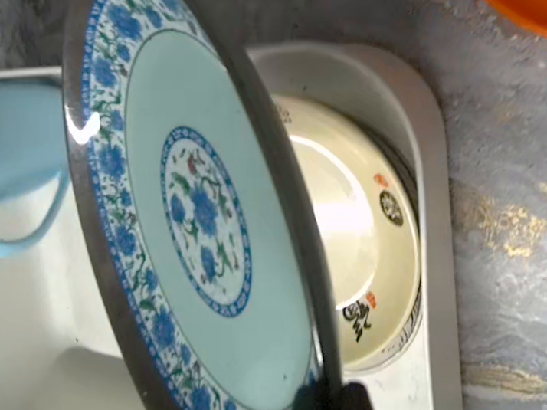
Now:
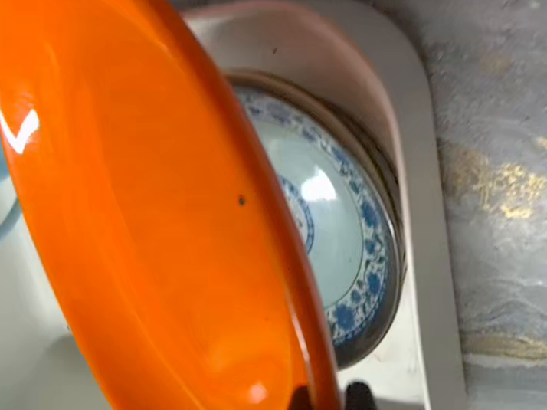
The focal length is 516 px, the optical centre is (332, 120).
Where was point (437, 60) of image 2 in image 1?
[453, 108]
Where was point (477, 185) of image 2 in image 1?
[483, 223]
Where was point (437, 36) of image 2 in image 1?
[453, 86]
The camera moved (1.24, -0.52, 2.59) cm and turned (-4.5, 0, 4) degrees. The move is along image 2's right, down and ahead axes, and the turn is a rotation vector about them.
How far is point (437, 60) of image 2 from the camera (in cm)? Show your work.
Same point in image 1: (453, 108)
Lens distortion: small
Without the rotation = (453, 108) rotated by (4.5, 0, -4) degrees = (451, 59)
Parallax in x = 451 - 437 = 14 px
Pixels from centre = 451 - 332 = 119 px
Depth = (focal length * move right - pixels from centre * move ahead) / parallax = (516 * 1.24 - 119 * 2.59) / 14 = (639.84 - 308.21) / 14 = 331.63 / 14 = 23.7 cm
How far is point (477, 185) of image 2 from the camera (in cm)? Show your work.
Same point in image 1: (483, 223)
Lens distortion: small, but non-square pixels can throw off triangulation
Estimated depth ~ 24.2 cm
